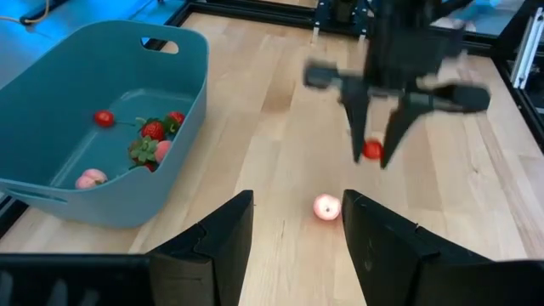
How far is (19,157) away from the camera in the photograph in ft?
1.025

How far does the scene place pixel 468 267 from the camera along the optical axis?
44 millimetres

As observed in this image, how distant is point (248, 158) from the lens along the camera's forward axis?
406 millimetres

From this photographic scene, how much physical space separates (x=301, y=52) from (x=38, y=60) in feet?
1.458

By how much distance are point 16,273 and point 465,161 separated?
1.685ft

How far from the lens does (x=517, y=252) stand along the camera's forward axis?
34.0 cm

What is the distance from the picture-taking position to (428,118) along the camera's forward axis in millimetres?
482

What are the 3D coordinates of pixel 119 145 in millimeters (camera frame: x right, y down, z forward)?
(-228, -15, 403)

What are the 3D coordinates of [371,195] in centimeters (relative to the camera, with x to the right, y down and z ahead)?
(13.4, 5.4, 37.9)

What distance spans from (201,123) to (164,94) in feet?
0.349

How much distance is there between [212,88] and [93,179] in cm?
24.8

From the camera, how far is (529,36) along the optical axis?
543 mm

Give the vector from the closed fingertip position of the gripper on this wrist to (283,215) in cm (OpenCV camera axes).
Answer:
(0.2, 5.7, 24.3)

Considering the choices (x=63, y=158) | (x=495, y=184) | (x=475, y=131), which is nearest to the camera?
(x=63, y=158)

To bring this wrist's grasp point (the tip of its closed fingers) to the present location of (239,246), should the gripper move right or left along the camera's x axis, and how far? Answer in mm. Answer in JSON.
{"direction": "left", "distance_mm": 21}

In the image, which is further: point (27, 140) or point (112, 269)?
point (27, 140)

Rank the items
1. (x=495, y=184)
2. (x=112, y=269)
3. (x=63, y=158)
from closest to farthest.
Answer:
(x=112, y=269), (x=63, y=158), (x=495, y=184)

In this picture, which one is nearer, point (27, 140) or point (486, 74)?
point (27, 140)

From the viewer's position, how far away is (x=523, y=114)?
51.2cm

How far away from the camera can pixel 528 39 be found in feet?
1.787

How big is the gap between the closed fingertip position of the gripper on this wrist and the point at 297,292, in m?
0.229

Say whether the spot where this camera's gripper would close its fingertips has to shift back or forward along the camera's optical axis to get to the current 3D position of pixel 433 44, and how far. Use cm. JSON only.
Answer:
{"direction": "forward", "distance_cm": 12.0}

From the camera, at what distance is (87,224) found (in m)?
0.329

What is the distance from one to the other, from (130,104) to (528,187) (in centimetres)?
63.1

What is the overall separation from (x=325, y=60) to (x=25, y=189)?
520 millimetres

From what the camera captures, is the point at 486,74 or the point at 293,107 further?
the point at 486,74

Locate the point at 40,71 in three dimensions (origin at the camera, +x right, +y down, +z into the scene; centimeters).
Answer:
(-28.5, -10.2, 33.1)
